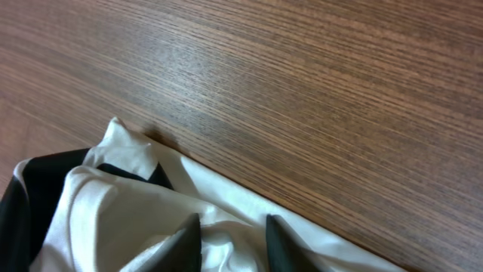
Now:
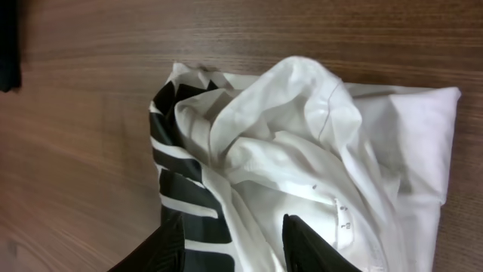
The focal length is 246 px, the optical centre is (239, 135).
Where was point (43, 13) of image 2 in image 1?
out of view
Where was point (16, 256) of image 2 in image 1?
out of view
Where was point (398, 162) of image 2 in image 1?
out of view
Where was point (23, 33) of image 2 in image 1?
out of view
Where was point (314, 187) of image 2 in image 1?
out of view
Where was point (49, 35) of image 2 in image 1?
out of view
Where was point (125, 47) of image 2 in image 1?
[57, 58]
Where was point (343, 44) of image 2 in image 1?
[341, 181]
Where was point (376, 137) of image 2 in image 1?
out of view
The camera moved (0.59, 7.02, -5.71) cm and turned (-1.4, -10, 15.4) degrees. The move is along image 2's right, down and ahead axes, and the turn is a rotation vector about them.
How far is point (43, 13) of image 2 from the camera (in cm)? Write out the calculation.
In image 1: out of view, so can't triangulate
Depth by eye ~ 34.4 cm
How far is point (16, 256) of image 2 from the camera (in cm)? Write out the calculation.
In image 1: out of view, so can't triangulate
Depth by eye ~ 50.3 cm
